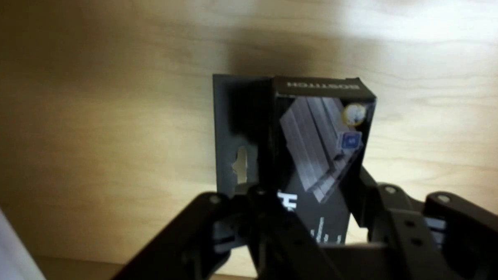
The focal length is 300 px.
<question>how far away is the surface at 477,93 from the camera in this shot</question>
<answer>~17 cm</answer>
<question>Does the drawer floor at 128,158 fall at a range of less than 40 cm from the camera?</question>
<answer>yes</answer>
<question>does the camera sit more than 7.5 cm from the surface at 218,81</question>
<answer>yes</answer>
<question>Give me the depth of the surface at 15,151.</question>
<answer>~21 cm</answer>
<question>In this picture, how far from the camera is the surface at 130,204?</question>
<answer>~23 cm</answer>
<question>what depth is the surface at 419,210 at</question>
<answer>~12 cm</answer>
